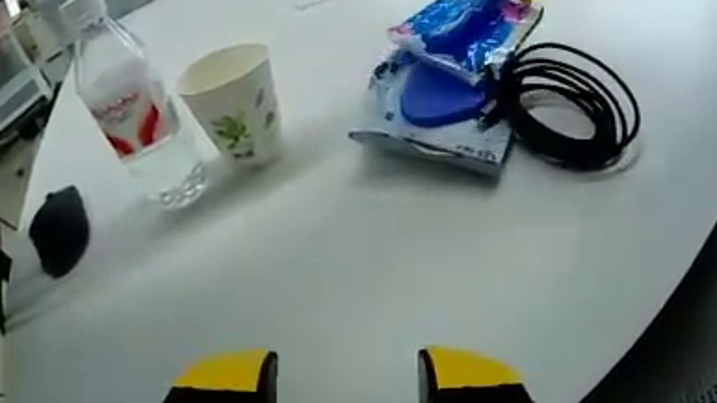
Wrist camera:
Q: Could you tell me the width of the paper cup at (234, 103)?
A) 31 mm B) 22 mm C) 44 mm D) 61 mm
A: D) 61 mm
